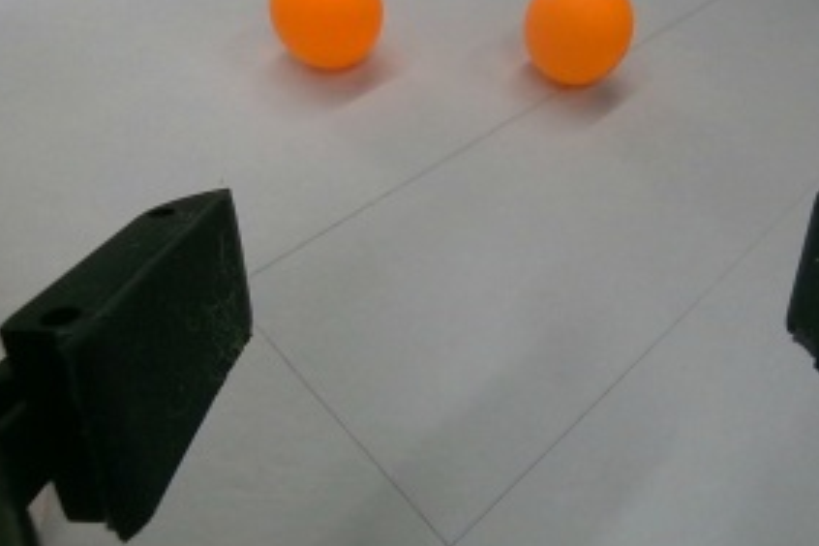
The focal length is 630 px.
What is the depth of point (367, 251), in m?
0.186
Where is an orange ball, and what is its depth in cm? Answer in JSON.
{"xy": [326, 13], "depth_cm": 21.1}
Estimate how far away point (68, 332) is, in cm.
6.1
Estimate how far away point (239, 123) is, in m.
0.215
